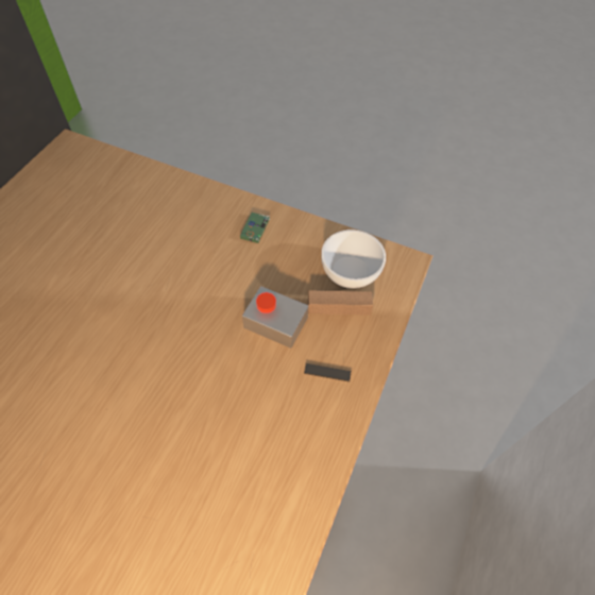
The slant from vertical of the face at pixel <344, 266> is 90 deg.
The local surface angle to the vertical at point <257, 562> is 90 deg.
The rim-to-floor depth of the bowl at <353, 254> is 4 centimeters.
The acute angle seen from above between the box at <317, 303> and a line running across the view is 0 deg.
